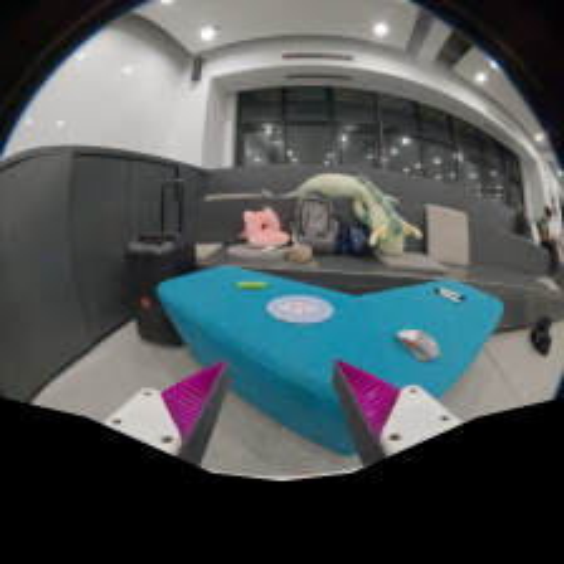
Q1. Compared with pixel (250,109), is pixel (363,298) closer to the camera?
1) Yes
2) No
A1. 1) Yes

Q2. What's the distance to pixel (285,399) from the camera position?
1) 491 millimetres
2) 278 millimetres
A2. 1) 491 millimetres

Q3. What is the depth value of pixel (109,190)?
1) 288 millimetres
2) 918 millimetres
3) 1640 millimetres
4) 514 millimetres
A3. 2) 918 millimetres

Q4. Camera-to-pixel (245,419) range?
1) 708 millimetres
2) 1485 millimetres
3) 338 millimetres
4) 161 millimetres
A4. 1) 708 millimetres

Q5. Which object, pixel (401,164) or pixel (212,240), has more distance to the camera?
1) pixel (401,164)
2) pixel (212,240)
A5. 1) pixel (401,164)

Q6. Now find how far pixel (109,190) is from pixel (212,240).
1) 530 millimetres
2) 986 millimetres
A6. 2) 986 millimetres

